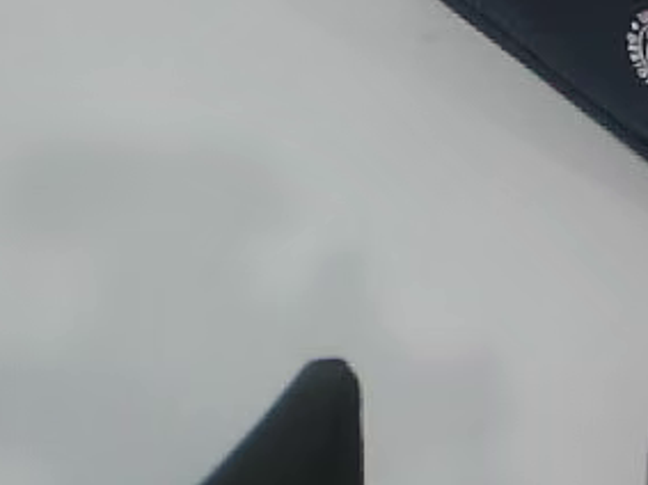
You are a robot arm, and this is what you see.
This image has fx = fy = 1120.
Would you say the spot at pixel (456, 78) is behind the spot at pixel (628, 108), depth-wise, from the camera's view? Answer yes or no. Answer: Yes
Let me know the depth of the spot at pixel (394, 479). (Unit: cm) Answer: 37.1 cm
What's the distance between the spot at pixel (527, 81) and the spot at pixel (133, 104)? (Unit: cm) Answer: 16.4 cm
